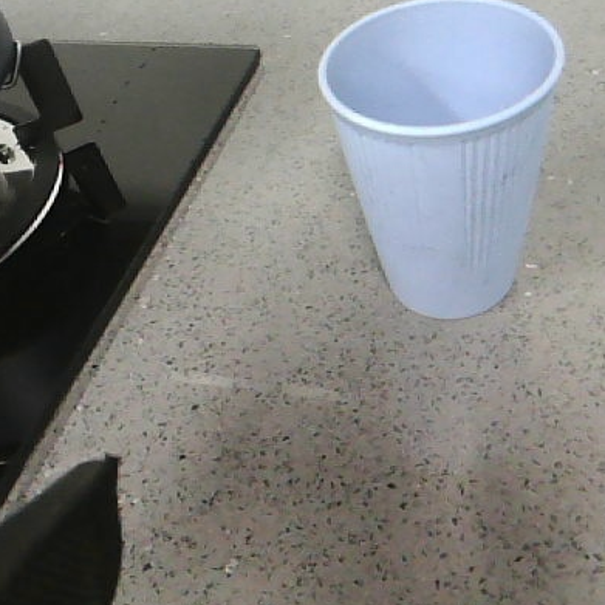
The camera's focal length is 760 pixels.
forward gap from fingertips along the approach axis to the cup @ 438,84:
212 millimeters
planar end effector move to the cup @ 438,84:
29 millimeters to the right / 46 millimeters up
